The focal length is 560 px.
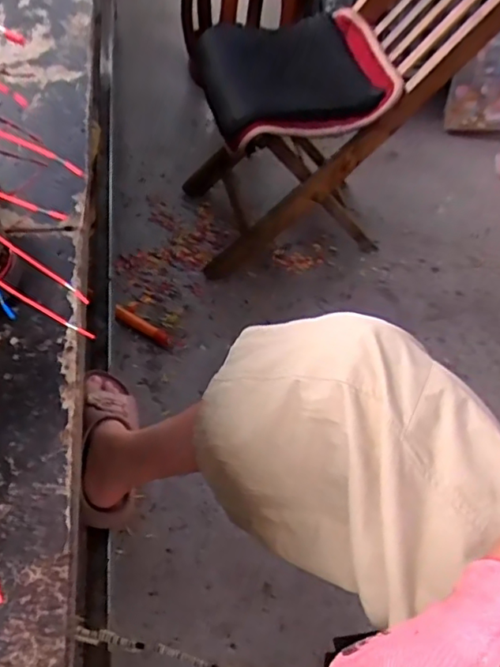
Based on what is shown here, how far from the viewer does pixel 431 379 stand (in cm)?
51.0

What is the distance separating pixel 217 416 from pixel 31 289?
9.53 inches

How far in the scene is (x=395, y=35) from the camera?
3.895 feet

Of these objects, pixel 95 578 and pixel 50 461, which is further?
pixel 95 578

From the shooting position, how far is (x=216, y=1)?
1636 mm

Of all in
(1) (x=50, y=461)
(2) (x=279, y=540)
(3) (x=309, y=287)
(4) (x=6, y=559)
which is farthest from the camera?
(3) (x=309, y=287)

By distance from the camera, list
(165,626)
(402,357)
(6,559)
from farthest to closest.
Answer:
1. (165,626)
2. (402,357)
3. (6,559)

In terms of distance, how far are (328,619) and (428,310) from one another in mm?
700

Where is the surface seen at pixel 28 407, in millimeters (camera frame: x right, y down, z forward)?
(-173, 58, 422)

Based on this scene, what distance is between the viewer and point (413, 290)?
4.247 feet

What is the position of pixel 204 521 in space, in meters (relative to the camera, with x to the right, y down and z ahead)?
(-0.077, 0.321, 0.924)

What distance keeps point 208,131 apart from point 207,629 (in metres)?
1.293

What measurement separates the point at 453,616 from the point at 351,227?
1.037 meters

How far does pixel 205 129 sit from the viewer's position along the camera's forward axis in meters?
1.629

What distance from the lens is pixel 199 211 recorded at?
1402 millimetres

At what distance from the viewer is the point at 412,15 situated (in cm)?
115.8

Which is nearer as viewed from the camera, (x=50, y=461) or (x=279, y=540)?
(x=50, y=461)

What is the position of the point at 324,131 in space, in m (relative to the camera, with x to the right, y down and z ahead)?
(0.122, -0.341, 1.033)

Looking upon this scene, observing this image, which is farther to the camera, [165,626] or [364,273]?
[364,273]

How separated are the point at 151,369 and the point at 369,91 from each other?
25.98 inches

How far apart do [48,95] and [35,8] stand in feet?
0.813

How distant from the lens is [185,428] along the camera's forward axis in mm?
656

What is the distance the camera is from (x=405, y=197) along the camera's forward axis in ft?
4.744
